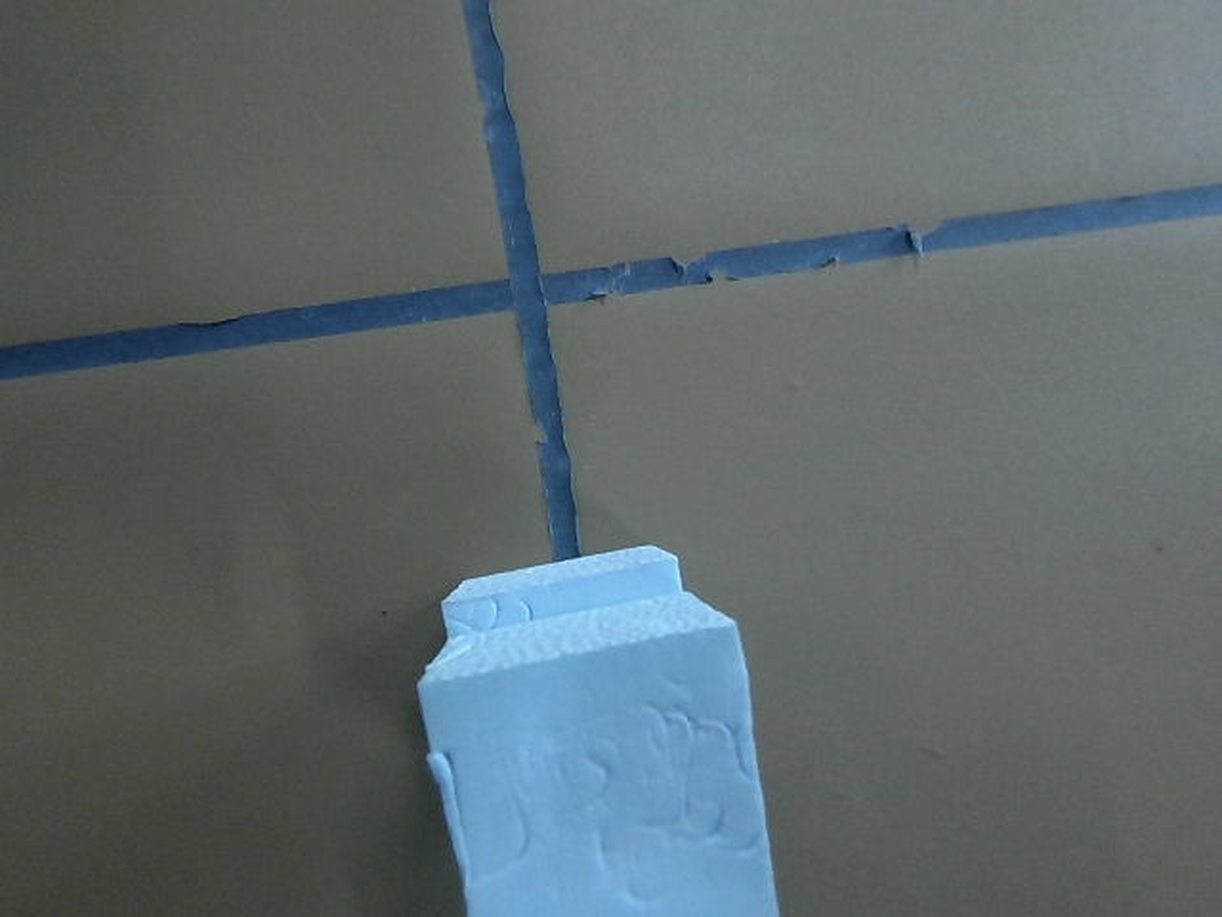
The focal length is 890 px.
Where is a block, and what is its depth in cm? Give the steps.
Location: (587, 696)
Opposite edges: (430, 767), (750, 726)
Apparent span = √((750 − 430)² + (767 − 726)²) = 323 px
Real span ≈ 5.8 cm
Depth = focal length × real span ÷ apparent span = 890 × 5.8 ÷ 323 = 16.0 cm
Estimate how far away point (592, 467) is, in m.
0.280
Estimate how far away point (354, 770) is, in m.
0.270
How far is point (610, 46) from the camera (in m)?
0.285
